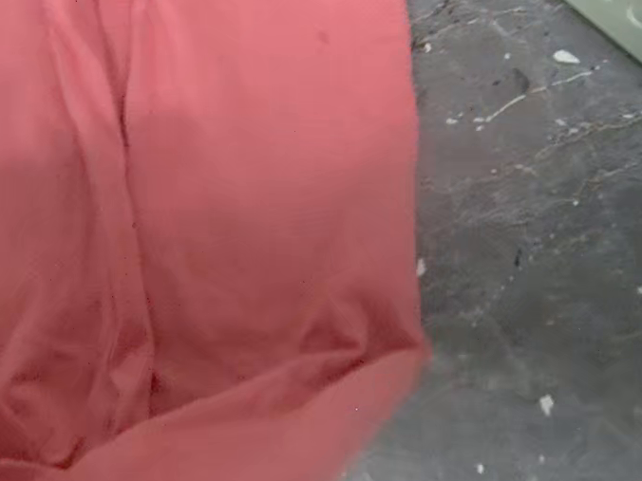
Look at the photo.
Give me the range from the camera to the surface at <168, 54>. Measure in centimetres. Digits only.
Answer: 28.7
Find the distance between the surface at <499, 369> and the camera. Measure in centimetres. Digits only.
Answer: 26.8
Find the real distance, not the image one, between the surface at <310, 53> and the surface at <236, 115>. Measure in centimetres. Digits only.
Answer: 4.2
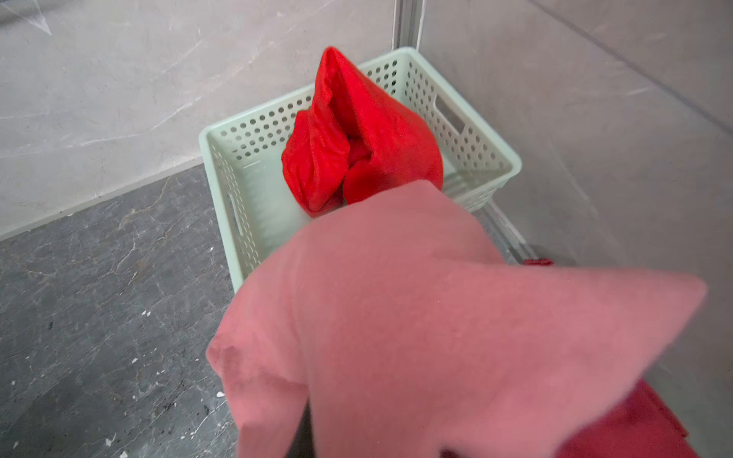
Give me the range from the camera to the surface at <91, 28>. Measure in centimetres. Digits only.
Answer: 29.5
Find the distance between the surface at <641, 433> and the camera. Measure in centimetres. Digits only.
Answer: 22.3
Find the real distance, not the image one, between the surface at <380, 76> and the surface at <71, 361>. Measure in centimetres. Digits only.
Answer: 56.0
